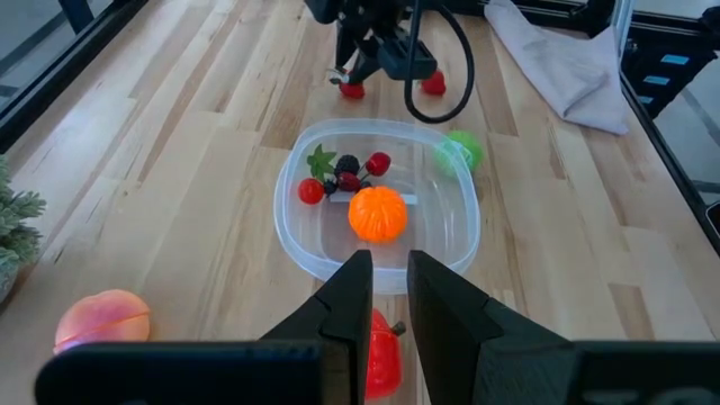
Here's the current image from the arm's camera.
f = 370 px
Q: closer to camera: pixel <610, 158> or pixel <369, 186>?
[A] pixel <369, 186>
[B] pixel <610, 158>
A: A
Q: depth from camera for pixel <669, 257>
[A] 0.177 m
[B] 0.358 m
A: B
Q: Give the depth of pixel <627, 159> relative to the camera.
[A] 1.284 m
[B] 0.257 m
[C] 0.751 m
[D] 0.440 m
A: D
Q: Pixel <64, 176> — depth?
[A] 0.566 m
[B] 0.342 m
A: B
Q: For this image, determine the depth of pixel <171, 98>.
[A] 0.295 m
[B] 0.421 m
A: B
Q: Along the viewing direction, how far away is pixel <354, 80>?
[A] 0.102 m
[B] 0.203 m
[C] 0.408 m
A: C
